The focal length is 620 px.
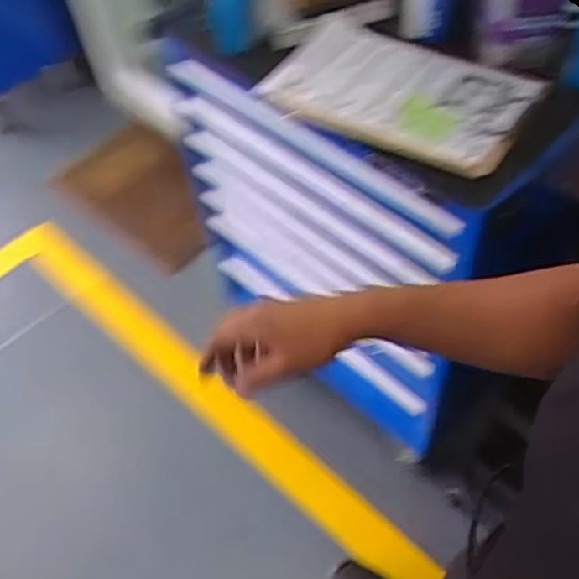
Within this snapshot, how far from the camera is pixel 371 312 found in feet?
1.803

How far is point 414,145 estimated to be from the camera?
81.1cm

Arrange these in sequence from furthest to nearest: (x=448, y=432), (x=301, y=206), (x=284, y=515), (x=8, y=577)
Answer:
(x=284, y=515) → (x=8, y=577) → (x=448, y=432) → (x=301, y=206)

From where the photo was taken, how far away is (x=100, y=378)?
6.299 ft

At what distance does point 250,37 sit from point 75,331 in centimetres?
121.4

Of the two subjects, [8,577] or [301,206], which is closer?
[301,206]

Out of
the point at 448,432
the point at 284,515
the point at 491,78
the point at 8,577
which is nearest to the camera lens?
the point at 491,78

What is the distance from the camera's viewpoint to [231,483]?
202.1cm

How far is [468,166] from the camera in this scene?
0.783 meters

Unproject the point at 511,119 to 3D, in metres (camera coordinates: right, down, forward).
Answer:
(0.301, -0.230, 0.835)

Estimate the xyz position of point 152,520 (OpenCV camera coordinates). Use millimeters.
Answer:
(-432, 728, 1938)

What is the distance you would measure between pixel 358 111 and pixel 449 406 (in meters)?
0.829

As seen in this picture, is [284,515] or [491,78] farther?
[284,515]

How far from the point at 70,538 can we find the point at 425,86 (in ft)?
5.457

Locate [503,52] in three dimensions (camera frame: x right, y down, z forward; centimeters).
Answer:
(31.3, -34.6, 90.0)

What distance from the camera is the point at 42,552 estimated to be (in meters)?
1.818

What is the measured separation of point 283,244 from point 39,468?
113.1 cm

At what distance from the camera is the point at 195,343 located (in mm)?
2047

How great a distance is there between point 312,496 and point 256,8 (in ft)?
3.659

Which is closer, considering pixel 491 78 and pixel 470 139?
pixel 470 139

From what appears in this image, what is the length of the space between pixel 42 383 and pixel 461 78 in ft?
5.038

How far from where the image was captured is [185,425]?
1984 millimetres

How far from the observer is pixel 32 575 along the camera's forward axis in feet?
5.858
